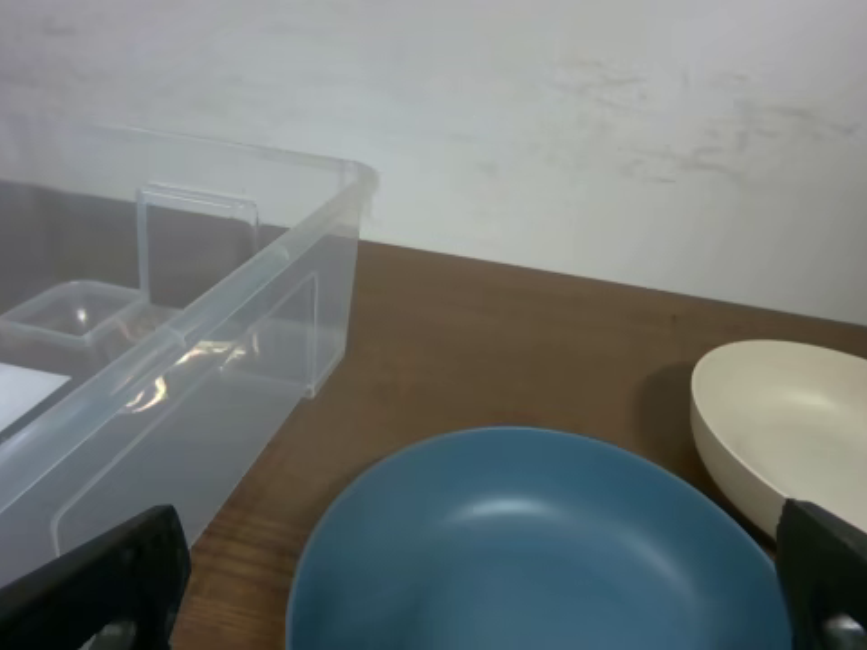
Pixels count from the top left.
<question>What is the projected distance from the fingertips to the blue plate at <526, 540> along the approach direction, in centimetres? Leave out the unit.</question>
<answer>16.2</answer>
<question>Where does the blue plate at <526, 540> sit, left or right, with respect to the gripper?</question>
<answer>right</answer>
